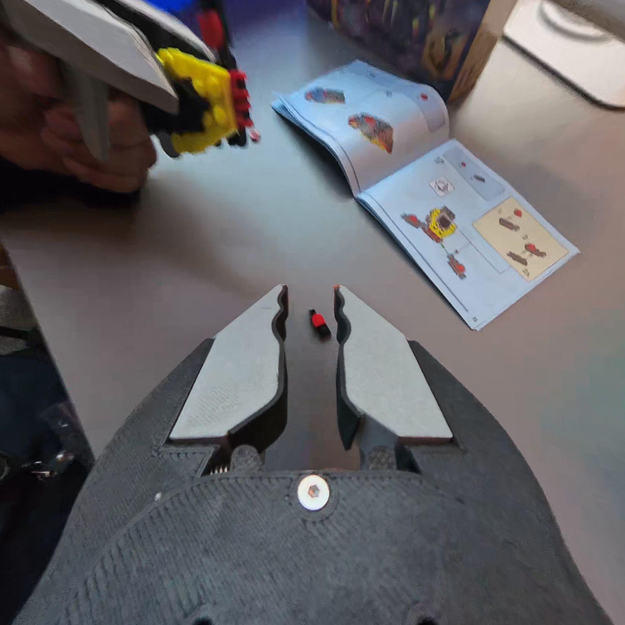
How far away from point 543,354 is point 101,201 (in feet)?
1.129

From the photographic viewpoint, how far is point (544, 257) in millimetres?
191

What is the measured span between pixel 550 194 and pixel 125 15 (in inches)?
11.53

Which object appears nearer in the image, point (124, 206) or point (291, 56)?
point (124, 206)

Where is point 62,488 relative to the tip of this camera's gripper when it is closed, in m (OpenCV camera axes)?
(-0.175, 0.137, 0.030)

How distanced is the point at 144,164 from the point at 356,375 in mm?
210

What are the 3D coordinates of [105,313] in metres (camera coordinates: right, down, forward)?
(-0.148, 0.001, 0.188)

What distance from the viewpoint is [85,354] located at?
0.588ft

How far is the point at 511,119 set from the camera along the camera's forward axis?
0.233 metres

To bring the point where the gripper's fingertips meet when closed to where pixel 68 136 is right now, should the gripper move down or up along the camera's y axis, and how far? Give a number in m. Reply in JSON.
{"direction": "up", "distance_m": 0.089}

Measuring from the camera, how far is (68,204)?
218mm

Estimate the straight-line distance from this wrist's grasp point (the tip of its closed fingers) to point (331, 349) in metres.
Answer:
0.047

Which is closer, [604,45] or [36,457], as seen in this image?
[36,457]

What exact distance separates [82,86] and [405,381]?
0.175 m

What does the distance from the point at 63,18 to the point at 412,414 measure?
0.560 ft

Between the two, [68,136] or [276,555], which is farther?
[68,136]

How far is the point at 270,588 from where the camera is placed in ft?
0.128

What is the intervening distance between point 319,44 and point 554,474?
409mm

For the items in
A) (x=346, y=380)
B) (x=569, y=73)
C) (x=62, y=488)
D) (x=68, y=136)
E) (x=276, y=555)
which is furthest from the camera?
(x=569, y=73)

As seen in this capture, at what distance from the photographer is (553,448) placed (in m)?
0.154

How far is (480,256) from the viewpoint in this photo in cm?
19.2

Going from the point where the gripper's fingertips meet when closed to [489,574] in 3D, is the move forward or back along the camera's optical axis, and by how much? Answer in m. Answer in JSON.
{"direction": "back", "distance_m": 0.112}

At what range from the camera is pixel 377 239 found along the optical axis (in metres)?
0.201

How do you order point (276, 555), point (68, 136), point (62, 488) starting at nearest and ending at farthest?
point (276, 555)
point (68, 136)
point (62, 488)

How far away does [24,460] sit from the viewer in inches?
7.07

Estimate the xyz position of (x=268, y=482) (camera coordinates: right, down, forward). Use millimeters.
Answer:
(-9, 33, 51)

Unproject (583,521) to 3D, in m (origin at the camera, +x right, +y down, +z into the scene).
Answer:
(0.147, 0.113, 0.142)
